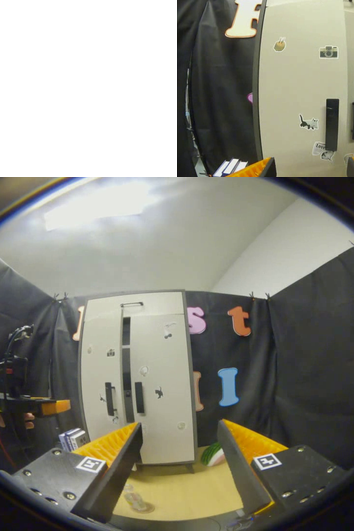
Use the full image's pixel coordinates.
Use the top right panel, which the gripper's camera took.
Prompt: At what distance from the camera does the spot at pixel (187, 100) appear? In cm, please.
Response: Maybe 77.5 centimeters.

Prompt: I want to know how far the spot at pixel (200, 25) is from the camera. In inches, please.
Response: The depth is 31.1 inches.

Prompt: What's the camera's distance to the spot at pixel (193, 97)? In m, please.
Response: Its depth is about 0.784 meters.

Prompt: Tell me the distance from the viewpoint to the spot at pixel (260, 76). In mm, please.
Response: Roughly 434 millimeters.

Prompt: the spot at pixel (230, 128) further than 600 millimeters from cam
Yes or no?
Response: yes

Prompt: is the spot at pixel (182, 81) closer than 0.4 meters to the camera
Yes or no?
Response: no

